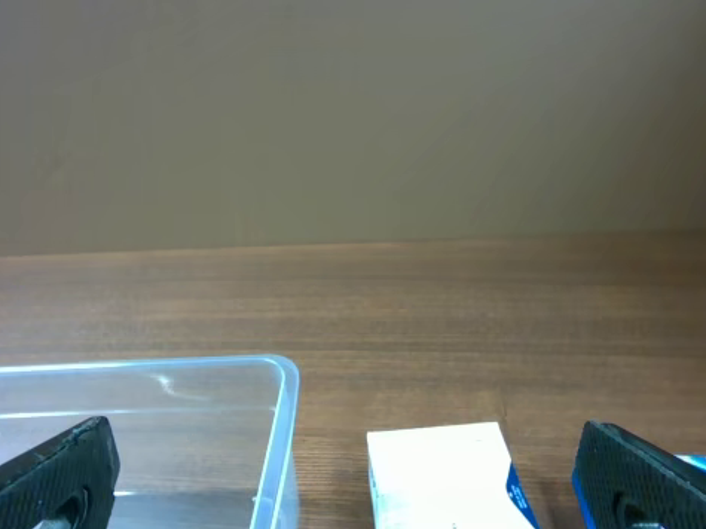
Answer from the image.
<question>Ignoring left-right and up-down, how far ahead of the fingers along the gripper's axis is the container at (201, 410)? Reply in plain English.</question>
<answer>Depth-wise, along the approach, the container at (201, 410) lies in front of the fingers by 14.7 cm.</answer>
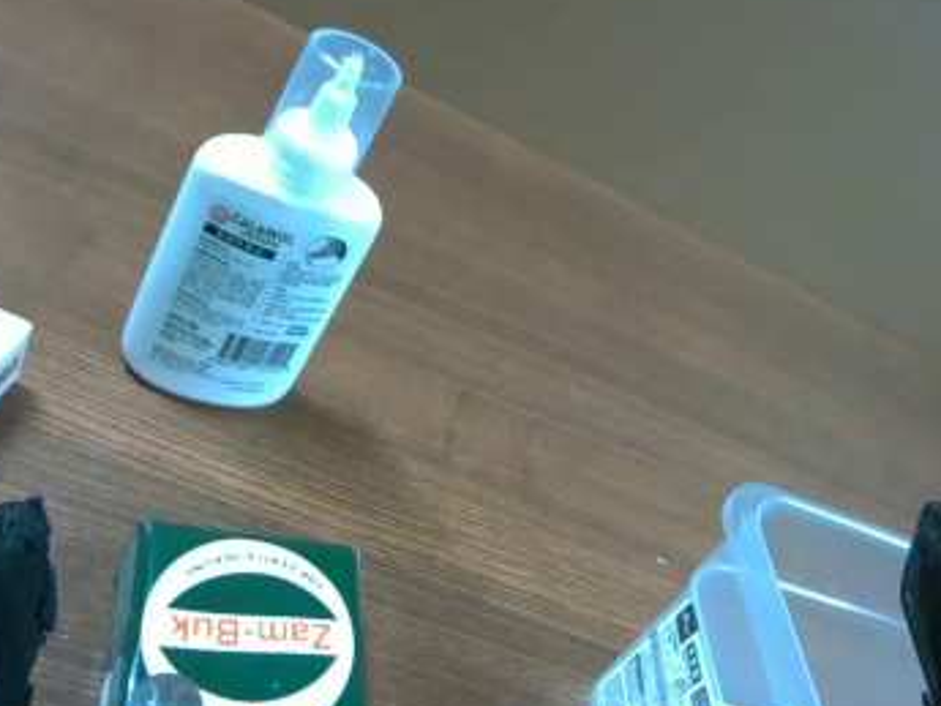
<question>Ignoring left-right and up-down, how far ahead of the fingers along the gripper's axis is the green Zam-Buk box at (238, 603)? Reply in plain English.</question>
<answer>Depth-wise, along the approach, the green Zam-Buk box at (238, 603) lies in front of the fingers by 9.6 cm.</answer>
